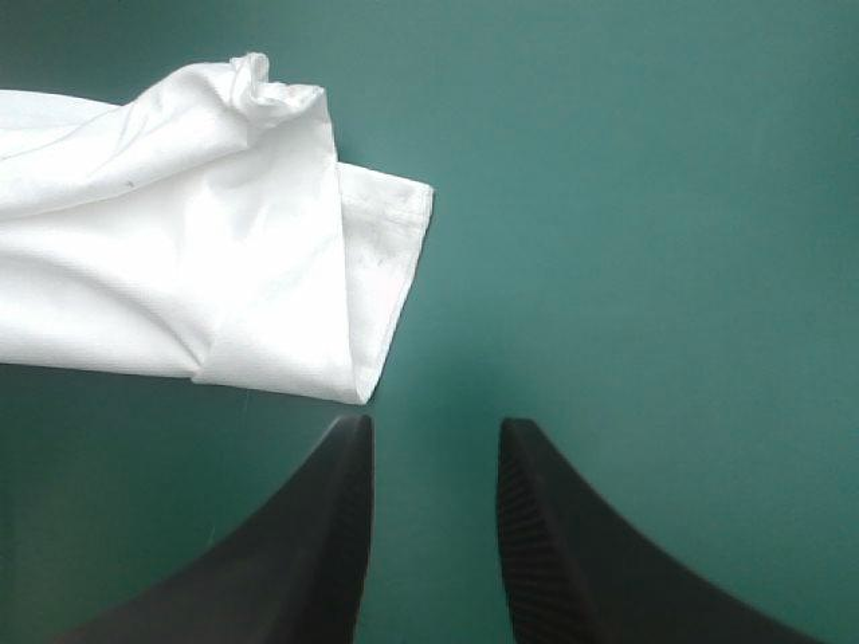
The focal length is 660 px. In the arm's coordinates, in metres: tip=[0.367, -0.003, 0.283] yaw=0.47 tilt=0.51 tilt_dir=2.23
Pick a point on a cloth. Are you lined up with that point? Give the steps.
Cloth: at (189, 235)
Going straight down, the gripper lands at: (472, 413)
Gap right in the image ≈ -0.128 m
Gap up in the image ≈ 0.080 m
Image right, in the arm's axes = (cos(yaw), sin(yaw)) = (cos(0.47), sin(0.47)) = (0.892, 0.453)
Image up, in the arm's axes = (-sin(yaw), cos(yaw)) = (-0.453, 0.892)
Move = gap right · image right + gap up · image up = -0.128 · (0.892, 0.453) + 0.080 · (-0.453, 0.892) = (-0.150, 0.013) m
Target = tip + move = (0.367, -0.003) + (-0.150, 0.013) = (0.217, 0.010) m
Length of the move = √((-0.150)² + 0.013²) = 0.151 m
Lined up (within 0.02 m)? 0.151 ≥ 0.02, so no
